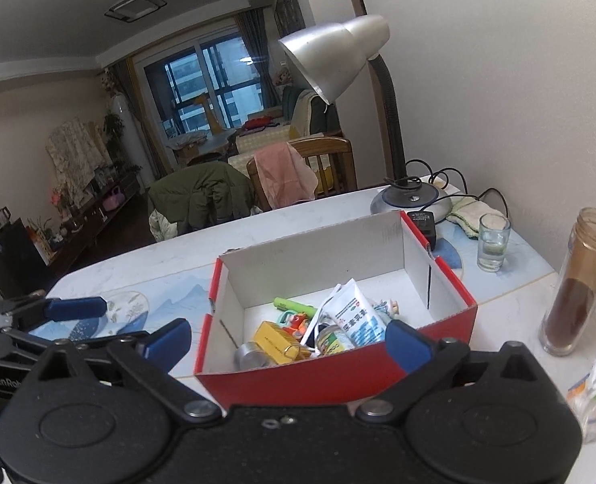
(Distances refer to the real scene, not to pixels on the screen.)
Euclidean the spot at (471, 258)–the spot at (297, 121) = 7.4 feet
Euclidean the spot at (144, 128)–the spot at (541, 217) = 17.3 feet
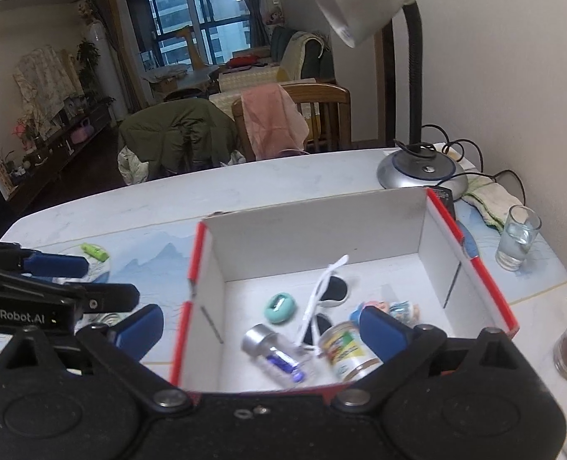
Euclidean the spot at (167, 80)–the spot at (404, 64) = 9.6 feet
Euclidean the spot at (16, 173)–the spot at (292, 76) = 9.0 feet
